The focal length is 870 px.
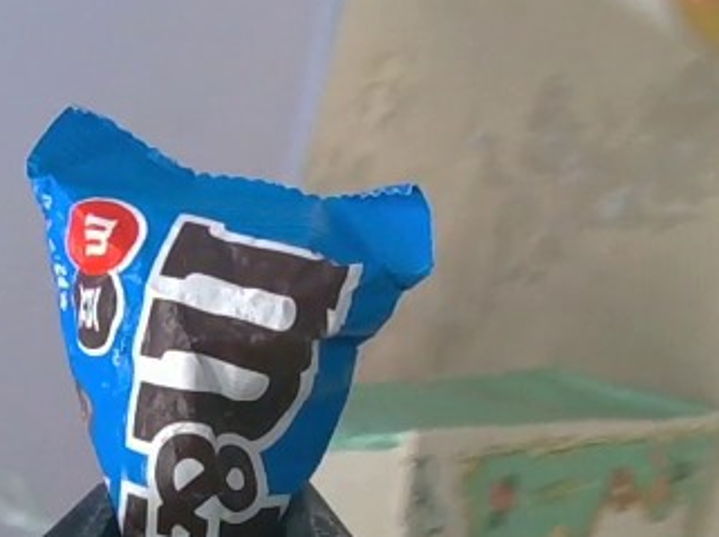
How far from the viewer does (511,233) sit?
1.836 feet

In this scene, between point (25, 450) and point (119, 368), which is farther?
point (25, 450)

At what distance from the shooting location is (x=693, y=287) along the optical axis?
492 mm

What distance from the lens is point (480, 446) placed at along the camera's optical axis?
1.003 ft

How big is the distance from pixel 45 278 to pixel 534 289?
0.309 metres

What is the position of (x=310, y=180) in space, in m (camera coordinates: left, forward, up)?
(0.039, 0.666, 0.065)

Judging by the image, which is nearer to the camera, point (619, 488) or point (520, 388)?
point (619, 488)

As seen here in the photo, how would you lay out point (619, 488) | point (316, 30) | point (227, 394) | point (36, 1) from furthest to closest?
point (316, 30)
point (36, 1)
point (619, 488)
point (227, 394)

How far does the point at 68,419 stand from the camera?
0.587m

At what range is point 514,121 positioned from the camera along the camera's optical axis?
0.568 m

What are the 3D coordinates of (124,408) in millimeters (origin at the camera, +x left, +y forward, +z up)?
(32, 115, -19)

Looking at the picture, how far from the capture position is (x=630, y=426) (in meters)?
0.389

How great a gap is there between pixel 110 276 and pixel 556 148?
18.28 inches

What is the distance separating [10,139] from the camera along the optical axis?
51.6 centimetres

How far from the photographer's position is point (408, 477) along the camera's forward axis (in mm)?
276

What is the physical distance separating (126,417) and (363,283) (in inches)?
1.45

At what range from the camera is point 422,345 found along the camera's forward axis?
0.588 m

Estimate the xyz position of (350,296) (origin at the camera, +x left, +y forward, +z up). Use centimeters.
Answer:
(0.1, 11.5, -0.4)

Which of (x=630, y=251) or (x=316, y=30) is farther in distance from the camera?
(x=316, y=30)

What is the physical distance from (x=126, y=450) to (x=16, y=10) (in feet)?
1.505

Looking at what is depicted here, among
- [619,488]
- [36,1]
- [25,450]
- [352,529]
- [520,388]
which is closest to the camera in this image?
[352,529]

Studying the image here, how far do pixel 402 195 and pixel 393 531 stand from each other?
0.175 m

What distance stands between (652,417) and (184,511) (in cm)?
33.9
